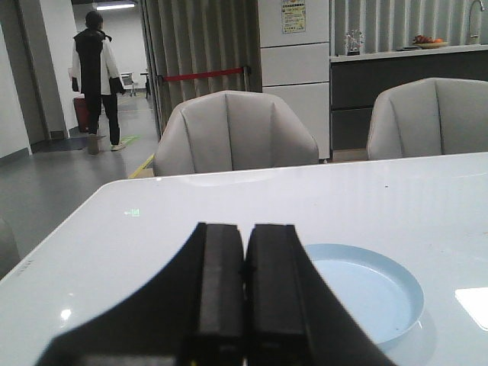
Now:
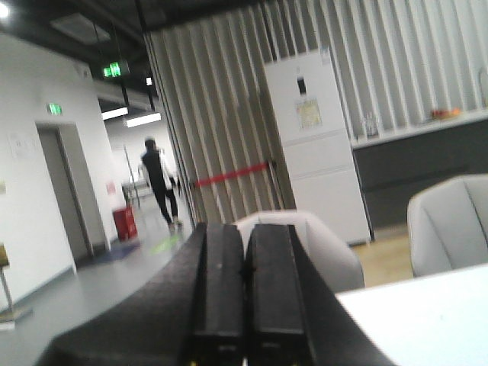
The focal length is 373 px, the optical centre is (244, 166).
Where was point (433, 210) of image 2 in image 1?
[399, 104]
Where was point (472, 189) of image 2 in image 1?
[441, 89]
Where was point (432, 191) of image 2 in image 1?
[403, 87]
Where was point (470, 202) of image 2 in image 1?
[436, 102]
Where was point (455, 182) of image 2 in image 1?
[427, 81]
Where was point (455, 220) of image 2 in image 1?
[418, 117]
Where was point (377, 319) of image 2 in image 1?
[325, 184]
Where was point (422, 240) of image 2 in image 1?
[382, 130]
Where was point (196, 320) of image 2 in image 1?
on the gripper
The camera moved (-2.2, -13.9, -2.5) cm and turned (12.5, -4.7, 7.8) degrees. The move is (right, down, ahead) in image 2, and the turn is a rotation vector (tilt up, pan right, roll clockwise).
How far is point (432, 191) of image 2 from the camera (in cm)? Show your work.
Same point in image 1: (403, 87)
Lens distortion: small
Without the rotation = (403, 87) rotated by (-12.5, 4.7, -7.8) degrees = (428, 145)
Shift in y = 145 - 191 = -46 px
Pixels from centre = 145 - 166 = -21 px
Depth = (focal length × move down - pixels from centre × move ahead) / shift = (373 × (-13.9) - (-21) × (-2.5)) / (-46) = (-5184.7 - 52.5) / (-46) = -5237.2 / (-46) = 113.9 cm
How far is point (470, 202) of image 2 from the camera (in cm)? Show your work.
Same point in image 1: (436, 102)
Lens distortion: small
Without the rotation = (436, 102) rotated by (-12.5, 4.7, -7.8) degrees = (466, 155)
Shift in y = 155 - 202 = -47 px
Pixels from centre = 155 - 166 = -11 px
Depth = (focal length × move down - pixels from centre × move ahead) / shift = (373 × (-13.9) - (-11) × (-2.5)) / (-47) = (-5184.7 - 27.5) / (-47) = -5212.2 / (-47) = 110.9 cm
